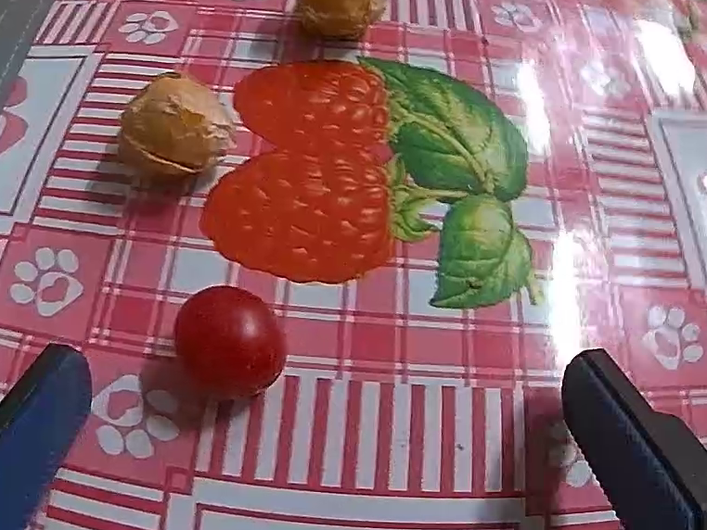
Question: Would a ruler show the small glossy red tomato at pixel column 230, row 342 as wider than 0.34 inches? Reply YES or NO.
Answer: YES

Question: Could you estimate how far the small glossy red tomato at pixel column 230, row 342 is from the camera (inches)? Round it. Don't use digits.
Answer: four inches

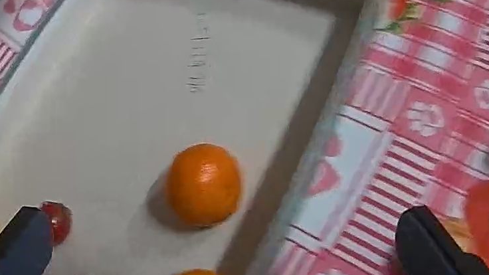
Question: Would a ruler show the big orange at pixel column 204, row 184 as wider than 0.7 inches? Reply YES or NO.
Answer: YES

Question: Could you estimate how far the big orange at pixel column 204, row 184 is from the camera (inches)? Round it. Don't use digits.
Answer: seven inches

